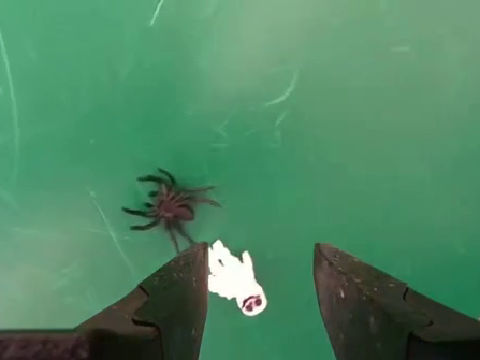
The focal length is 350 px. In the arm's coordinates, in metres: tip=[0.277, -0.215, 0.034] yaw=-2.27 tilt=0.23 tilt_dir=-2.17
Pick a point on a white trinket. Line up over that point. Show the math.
White trinket: at (235, 276)
Spot straight below the gripper: (235, 216)
Gap right in the picture: about -0.001 m
Gap up in the picture: about -0.025 m
Picture right, in the arm's axes = (cos(yaw), sin(yaw)) = (cos(-2.27), sin(-2.27)) = (-0.644, -0.765)
Picture up, in the arm's axes = (-sin(yaw), cos(yaw)) = (0.765, -0.644)
Move = gap right * picture right + gap up * picture up = -0.001 * (-0.644, -0.765) + (-0.025) * (0.765, -0.644) = (-0.018, 0.017) m
New position = tip + move = (0.277, -0.215) + (-0.018, 0.017) = (0.259, -0.198) m
Length of the move = sqrt((-0.018)^2 + 0.017^2) = 0.025 m
Lined up already (within 0.02 m)? 0.025 >= 0.02, so no
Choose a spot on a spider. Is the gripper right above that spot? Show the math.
Spider: at (170, 206)
Spot straight below the gripper: (235, 216)
Gap right in the picture: about -0.026 m
Gap up in the picture: about 0.007 m
Picture right, in the arm's axes = (cos(yaw), sin(yaw)) = (cos(-2.27), sin(-2.27)) = (-0.644, -0.765)
Picture up, in the arm's axes = (-sin(yaw), cos(yaw)) = (0.765, -0.644)
Move = gap right * picture right + gap up * picture up = -0.026 * (-0.644, -0.765) + 0.007 * (0.765, -0.644) = (0.022, 0.015) m
New position = tip + move = (0.277, -0.215) + (0.022, 0.015) = (0.299, -0.200) m
Length of the move = sqrt(0.022^2 + 0.015^2) = 0.027 m
Lined up (within 0.02 m)? 0.027 >= 0.02, so no
